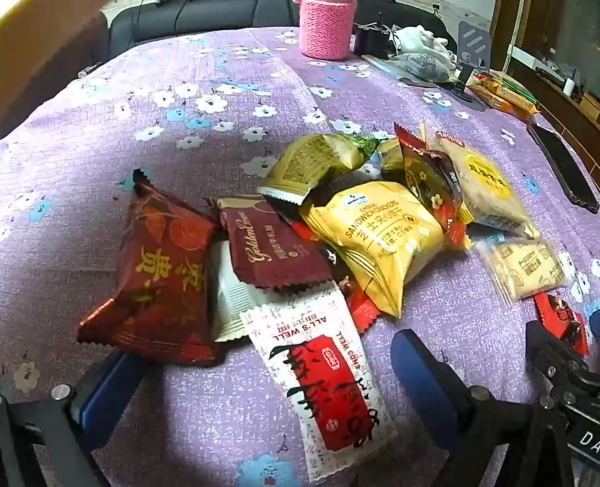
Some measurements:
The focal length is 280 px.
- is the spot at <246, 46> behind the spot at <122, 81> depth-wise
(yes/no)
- Yes.
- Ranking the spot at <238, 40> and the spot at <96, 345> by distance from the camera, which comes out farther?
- The spot at <238, 40> is the more distant one.
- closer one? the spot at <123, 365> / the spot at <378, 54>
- Looks like the spot at <123, 365>.
